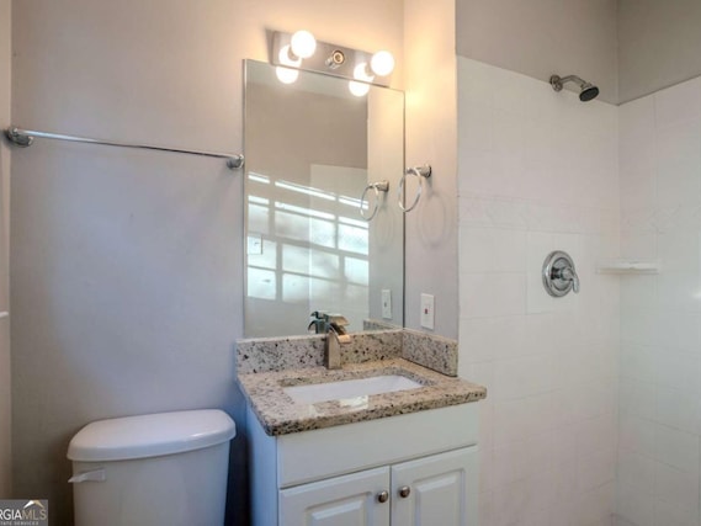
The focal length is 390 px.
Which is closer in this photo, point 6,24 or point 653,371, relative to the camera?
point 6,24

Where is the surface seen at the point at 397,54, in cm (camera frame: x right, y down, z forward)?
(20, -89, 165)

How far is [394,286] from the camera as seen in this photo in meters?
1.64

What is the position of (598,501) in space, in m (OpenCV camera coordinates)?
(1.07, 1.03, 1.63)

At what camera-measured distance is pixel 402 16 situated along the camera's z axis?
165 cm

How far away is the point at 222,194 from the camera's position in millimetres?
1373

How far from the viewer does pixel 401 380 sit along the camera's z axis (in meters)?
1.40

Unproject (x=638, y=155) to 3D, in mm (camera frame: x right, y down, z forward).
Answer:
(1239, -461, 1617)

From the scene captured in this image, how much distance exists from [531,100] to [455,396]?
1.14 meters

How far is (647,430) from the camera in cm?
158

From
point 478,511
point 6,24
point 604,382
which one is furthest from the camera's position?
point 604,382

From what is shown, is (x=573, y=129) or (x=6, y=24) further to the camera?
(x=573, y=129)

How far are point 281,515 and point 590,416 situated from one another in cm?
136

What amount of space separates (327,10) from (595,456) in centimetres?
216

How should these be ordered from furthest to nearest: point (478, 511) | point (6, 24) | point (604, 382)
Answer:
point (604, 382) > point (478, 511) > point (6, 24)

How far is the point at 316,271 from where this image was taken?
1.54 meters

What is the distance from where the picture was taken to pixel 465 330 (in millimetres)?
1323

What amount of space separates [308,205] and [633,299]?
57.2 inches

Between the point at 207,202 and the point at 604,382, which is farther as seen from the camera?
the point at 604,382

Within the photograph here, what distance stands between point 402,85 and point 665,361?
1.58 meters

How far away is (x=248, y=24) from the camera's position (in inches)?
55.4

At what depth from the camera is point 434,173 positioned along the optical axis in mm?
1443

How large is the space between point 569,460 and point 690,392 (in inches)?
20.8
